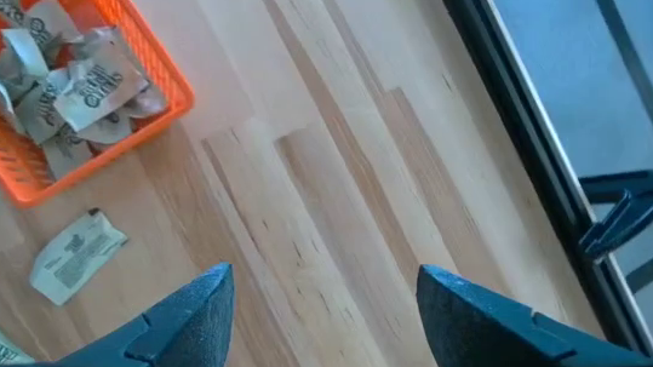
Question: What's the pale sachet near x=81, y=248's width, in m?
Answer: 0.034 m.

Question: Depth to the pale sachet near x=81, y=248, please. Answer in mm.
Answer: 260 mm.

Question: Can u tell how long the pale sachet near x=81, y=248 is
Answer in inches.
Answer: 2.4 in.

